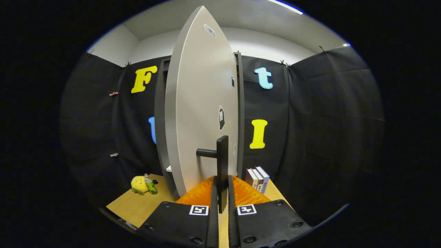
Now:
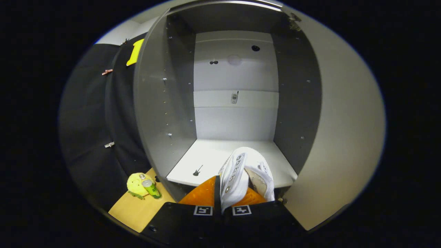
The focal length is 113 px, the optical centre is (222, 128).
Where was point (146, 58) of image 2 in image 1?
[157, 110]
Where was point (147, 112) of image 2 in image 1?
[159, 138]
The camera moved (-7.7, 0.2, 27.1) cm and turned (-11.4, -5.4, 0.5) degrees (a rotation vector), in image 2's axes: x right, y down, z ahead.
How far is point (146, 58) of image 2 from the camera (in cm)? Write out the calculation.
Same point in image 1: (157, 110)
Lens distortion: too large to triangulate
Estimated depth: about 15.2 cm
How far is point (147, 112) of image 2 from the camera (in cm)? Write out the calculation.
Same point in image 1: (159, 138)
Lens distortion: too large to triangulate
Estimated depth: about 19.4 cm
